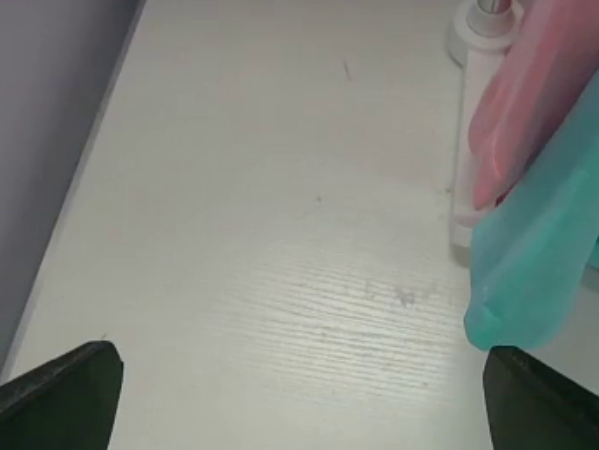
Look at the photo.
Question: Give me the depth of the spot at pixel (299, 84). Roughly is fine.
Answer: 565 millimeters.

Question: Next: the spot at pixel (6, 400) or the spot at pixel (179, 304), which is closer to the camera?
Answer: The spot at pixel (6, 400).

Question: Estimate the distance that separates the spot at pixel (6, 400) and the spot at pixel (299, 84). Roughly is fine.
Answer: 482 millimeters.

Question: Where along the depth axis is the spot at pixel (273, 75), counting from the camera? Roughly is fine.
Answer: 572 millimeters.

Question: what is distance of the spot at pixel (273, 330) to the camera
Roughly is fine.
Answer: 478 millimeters.

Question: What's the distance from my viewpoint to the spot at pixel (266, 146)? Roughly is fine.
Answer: 544 millimeters.

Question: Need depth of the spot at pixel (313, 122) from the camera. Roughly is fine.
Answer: 547 millimeters.

